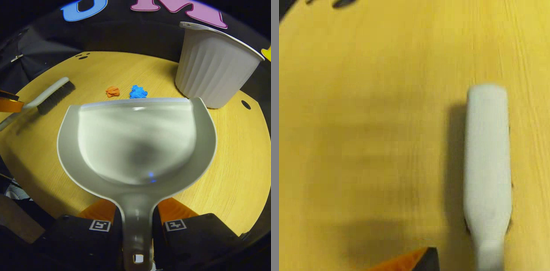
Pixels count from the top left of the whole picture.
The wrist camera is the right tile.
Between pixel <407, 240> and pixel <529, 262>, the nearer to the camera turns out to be pixel <529, 262>.
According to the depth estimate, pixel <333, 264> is 23 cm from the camera.
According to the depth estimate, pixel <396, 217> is 24 cm from the camera.
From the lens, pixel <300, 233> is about 25 cm away.
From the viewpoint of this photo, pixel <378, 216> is 24 cm away.
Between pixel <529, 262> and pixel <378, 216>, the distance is 13 cm.
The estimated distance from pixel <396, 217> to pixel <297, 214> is 11 cm.
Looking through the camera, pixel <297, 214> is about 26 cm away.
